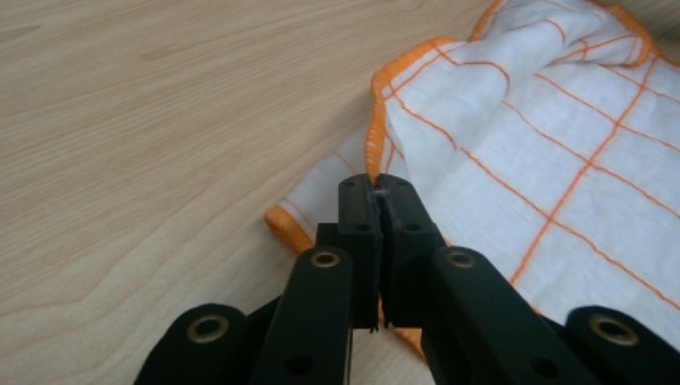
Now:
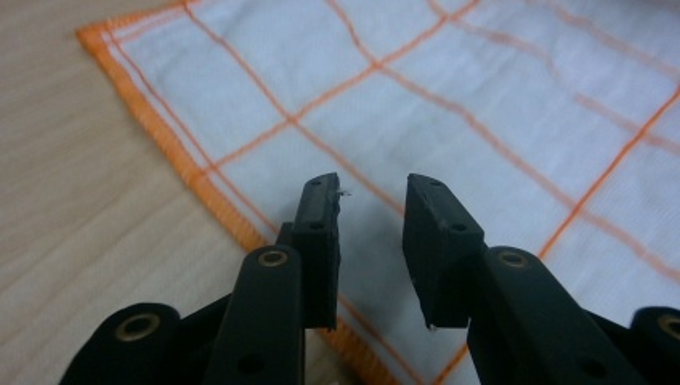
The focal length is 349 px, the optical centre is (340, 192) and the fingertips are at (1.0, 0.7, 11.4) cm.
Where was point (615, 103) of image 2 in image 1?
[571, 140]
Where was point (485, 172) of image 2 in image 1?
[484, 194]
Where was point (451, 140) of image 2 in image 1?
[456, 170]
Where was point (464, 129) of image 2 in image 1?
[465, 161]
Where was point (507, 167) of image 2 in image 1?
[499, 190]
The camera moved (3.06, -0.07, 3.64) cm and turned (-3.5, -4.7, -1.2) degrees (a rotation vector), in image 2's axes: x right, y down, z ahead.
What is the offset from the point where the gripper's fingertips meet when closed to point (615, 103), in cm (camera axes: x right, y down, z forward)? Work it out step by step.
In image 1: (571, 140)
Lens distortion: small
Corrected for the turn = (571, 140) rotated by (3.5, 4.7, 1.2) degrees = (619, 120)
Shift in y = 120 - 103 = 17 px
Pixels from centre = 120 - 192 = -72 px
Depth = (focal length · move down - pixels from centre · move ahead) / shift = (349 · (-0.07) - (-72) · 3.64) / 17 = (-24.43 - (-262.08)) / 17 = 237.65 / 17 = 14.0 cm
Right of the camera = (x - centre x) · depth / focal length = (615 - 340) · 14.0 / 349 = 11.0 cm
Down from the camera = (y - centre y) · depth / focal length = (103 - 192) · 14.0 / 349 = -3.6 cm
From the fingertips = (right, down, depth) - fingertips = (11.0, -3.6, 14.0) - (1.0, 0.7, 11.4) = (10.0, -4.3, 2.6) cm
Between the fingers? no
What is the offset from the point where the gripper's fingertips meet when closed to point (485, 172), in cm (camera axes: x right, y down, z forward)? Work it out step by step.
In image 1: (484, 194)
Lens distortion: small
Corrected for the turn = (484, 194) rotated by (3.5, 4.7, 1.2) degrees = (519, 176)
Shift in x = 519 - 485 = 34 px
Pixels from centre = 519 - 340 = 179 px
Depth = (focal length · move right - pixels from centre · move ahead) / shift = (349 · 3.06 - 179 · 3.64) / 34 = (1067.94 - 651.56) / 34 = 416.38 / 34 = 12.2 cm
Right of the camera = (x - centre x) · depth / focal length = (485 - 340) · 12.2 / 349 = 5.1 cm
Down from the camera = (y - centre y) · depth / focal length = (172 - 192) · 12.2 / 349 = -0.7 cm
From the fingertips = (right, down, depth) - fingertips = (5.1, -0.7, 12.2) - (1.0, 0.7, 11.4) = (4.1, -1.4, 0.8) cm
Between the fingers? maybe
